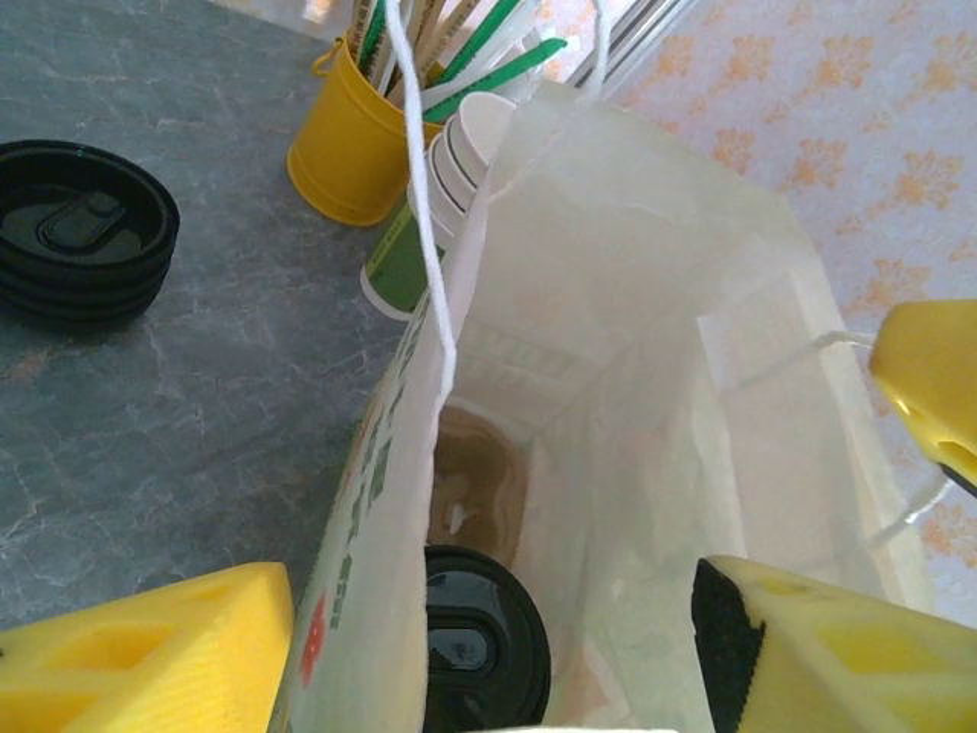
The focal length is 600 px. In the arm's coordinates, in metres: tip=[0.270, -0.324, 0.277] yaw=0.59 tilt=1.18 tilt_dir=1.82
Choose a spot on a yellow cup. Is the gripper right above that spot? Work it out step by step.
Yellow cup: at (347, 153)
Spot straight below the gripper: (132, 712)
Offset right in the image ≈ 0.025 m
Offset up in the image ≈ 0.347 m
Image right, in the arm's axes = (cos(yaw), sin(yaw)) = (cos(0.59), sin(0.59)) = (0.831, 0.556)
Image up, in the arm's axes = (-sin(yaw), cos(yaw)) = (-0.556, 0.831)
Move = offset right · image right + offset up · image up = 0.025 · (0.831, 0.556) + 0.347 · (-0.556, 0.831) = (-0.172, 0.302) m
Target = tip + move = (0.270, -0.324) + (-0.172, 0.302) = (0.098, -0.022) m
Distance to move = √((-0.172)² + 0.302²) = 0.348 m
Lined up (within 0.02 m)? 0.348 ≥ 0.02, so no
